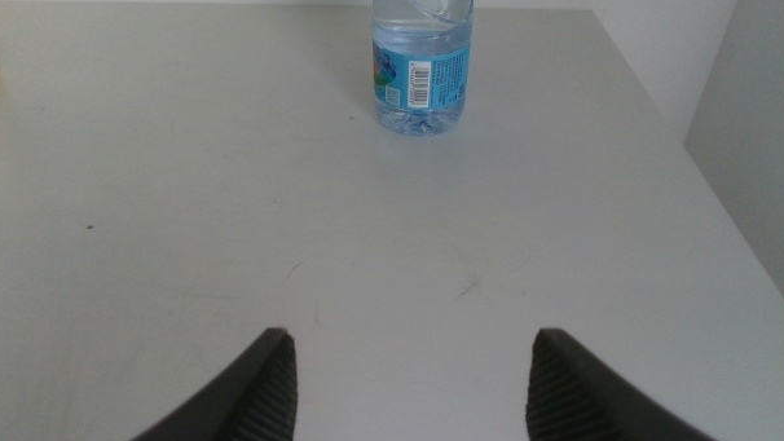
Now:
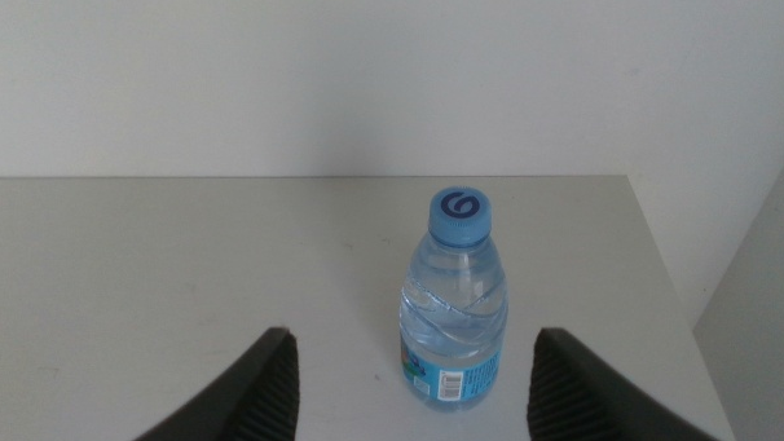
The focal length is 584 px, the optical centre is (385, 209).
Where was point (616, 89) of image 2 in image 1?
out of view
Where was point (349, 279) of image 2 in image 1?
[327, 64]
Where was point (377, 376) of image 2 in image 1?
[351, 117]
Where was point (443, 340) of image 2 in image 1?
[411, 19]
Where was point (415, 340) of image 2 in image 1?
[386, 30]
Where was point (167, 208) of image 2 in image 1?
[152, 22]
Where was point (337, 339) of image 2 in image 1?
[313, 96]
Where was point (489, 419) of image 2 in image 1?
[457, 141]
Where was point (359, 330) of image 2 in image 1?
[334, 92]
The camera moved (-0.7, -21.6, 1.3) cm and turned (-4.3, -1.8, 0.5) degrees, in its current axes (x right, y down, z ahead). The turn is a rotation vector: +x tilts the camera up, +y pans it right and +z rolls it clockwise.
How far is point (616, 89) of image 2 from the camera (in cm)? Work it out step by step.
Same point in image 1: out of view, so can't triangulate
Estimated depth ≈ 49.7 cm
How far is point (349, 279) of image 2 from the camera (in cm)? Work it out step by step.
Same point in image 1: (327, 64)
Lens distortion: small
Without the rotation = (327, 64) rotated by (4.3, 1.8, -0.5) degrees = (343, 17)
Shift in y = 17 − 279 = -262 px
Pixels from centre = 17 − 209 = -192 px
Depth = (focal length × move down − pixels from centre × move ahead) / shift = (584 × (-21.6) − (-192) × 1.3) / (-262) = (-12614.4 − (-249.6)) / (-262) = -12364.8 / (-262) = 47.2 cm
